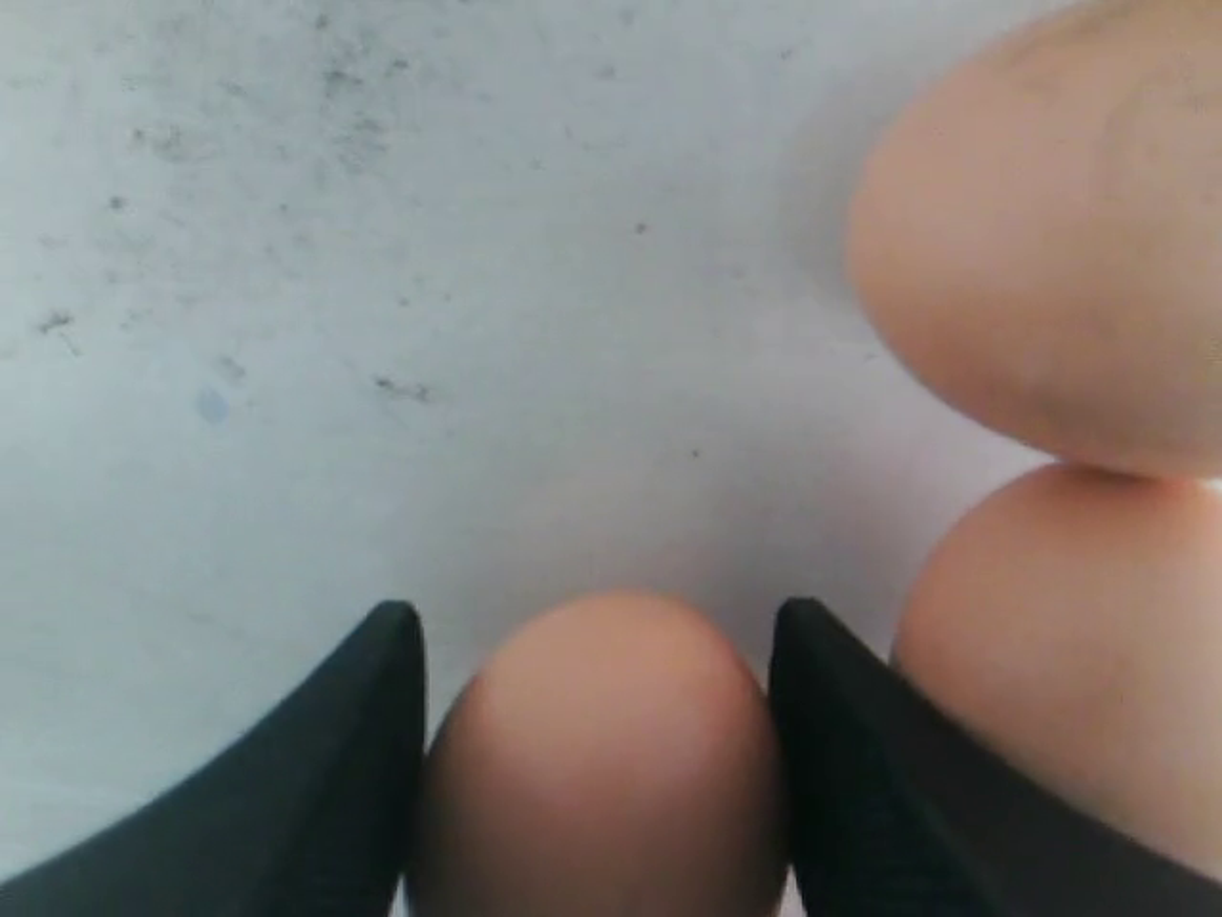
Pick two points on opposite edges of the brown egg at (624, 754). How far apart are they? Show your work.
True size ≈ 3.7 cm
Opposite edges: (430, 754), (778, 754)
Size in pixels = 778 - 430 = 348 px
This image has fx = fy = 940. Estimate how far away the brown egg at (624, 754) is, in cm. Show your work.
Distance = focal length × true size / size in pixels = 940 × 3.7 / 348 = 10.0 cm
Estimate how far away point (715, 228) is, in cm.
11.1
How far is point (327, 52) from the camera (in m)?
0.11
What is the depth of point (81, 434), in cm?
12.4
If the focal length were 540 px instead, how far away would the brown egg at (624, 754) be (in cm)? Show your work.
Distance = focal length × true size / size in pixels = 540 × 3.7 / 348 = 5.7 cm
